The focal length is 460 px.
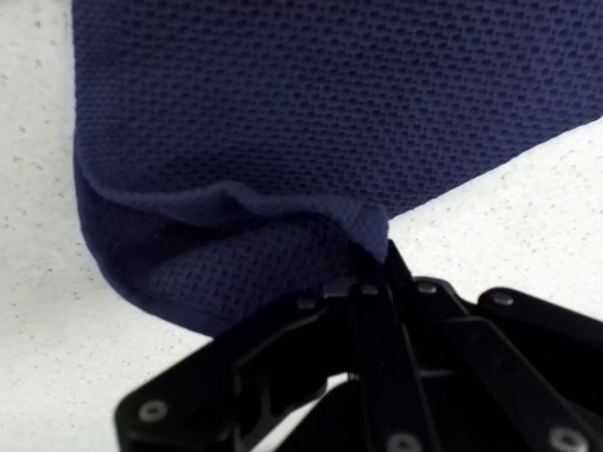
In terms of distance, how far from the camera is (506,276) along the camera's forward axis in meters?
0.293

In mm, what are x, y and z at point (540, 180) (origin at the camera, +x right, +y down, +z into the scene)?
(122, -23, 240)

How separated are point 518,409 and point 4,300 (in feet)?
0.847

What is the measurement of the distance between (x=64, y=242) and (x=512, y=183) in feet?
0.744

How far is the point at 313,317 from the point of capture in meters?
0.118

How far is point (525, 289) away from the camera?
1.005ft

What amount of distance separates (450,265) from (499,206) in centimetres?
4.8

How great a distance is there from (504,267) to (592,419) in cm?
22.0

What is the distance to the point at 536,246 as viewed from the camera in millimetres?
277

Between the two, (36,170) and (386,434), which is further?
(36,170)

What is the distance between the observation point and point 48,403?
32.1cm

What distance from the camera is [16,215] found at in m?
0.207

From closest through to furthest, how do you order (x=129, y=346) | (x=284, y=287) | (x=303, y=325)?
1. (x=303, y=325)
2. (x=284, y=287)
3. (x=129, y=346)

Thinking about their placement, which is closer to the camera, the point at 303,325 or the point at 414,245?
the point at 303,325

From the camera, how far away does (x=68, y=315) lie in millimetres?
260

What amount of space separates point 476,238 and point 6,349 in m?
0.285

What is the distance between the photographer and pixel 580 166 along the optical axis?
9.31 inches

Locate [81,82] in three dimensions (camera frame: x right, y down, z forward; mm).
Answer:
(-80, -52, 165)

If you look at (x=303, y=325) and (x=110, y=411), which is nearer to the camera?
(x=303, y=325)

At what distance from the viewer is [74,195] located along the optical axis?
0.205 m

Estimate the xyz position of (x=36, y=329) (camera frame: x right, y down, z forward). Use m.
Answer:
(-0.155, 0.061, 0.265)

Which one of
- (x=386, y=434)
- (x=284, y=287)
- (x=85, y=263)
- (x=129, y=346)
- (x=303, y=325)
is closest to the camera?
(x=386, y=434)

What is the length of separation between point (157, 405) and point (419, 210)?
0.185 m
